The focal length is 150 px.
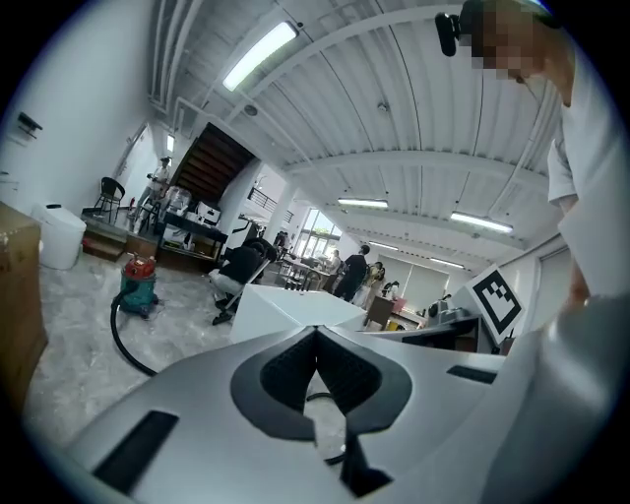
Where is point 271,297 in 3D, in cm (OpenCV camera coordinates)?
(-33.5, 34.0, 110.5)

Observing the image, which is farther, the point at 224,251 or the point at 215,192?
the point at 215,192

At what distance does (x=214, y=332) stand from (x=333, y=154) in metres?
3.12

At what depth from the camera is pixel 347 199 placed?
10.597 ft

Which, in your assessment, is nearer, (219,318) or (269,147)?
(219,318)

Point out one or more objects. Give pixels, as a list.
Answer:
- vacuum [138,284]

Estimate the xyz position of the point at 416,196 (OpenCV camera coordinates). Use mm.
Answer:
(2043, -1153, 2524)

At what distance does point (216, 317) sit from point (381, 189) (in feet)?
11.54

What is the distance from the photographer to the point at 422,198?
8.162ft

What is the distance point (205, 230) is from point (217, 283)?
96.3 cm

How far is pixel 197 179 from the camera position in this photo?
10.148 feet

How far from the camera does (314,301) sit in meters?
1.52

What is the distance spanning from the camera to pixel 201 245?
2.41 m

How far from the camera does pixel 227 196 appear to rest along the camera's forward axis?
3441 mm

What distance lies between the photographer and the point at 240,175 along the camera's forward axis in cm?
336.0

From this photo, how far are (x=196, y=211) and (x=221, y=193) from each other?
1.18m

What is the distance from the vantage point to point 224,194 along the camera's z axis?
3.63 m
